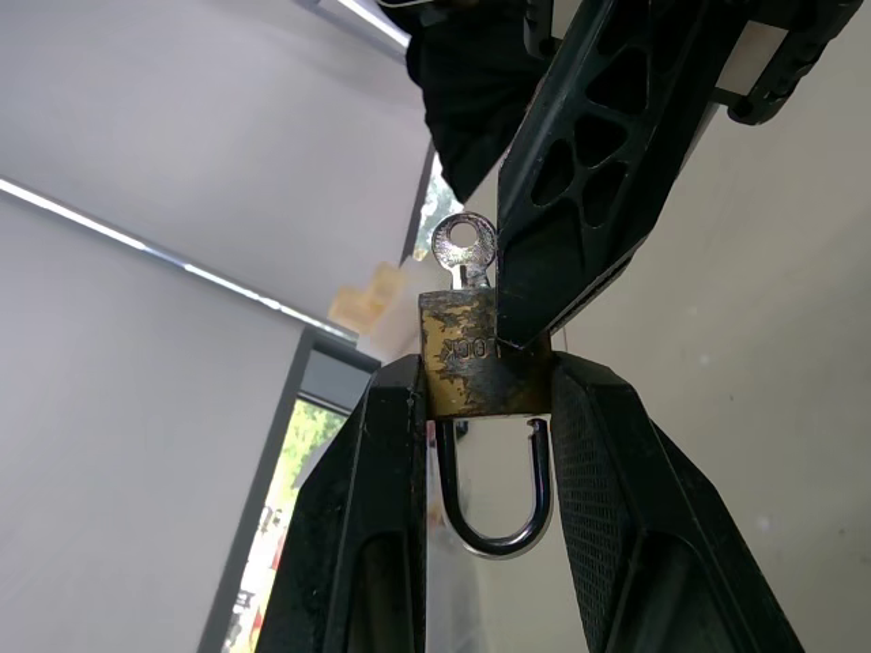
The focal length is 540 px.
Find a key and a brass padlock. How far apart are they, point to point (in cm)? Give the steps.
Key: pixel (462, 248), depth ≈ 10.1 cm
Brass padlock: pixel (470, 361), depth ≈ 9.6 cm
Difference in the image plane ≈ 2.1 cm
Depth difference = 10.1 - 9.6 = 0.5 cm
Total distance = √(difference in the image plane² + depth difference²) = √(2.1² + 0.5²) = 2.2 cm
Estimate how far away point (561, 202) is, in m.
0.085
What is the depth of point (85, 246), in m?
0.941
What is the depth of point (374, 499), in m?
0.062
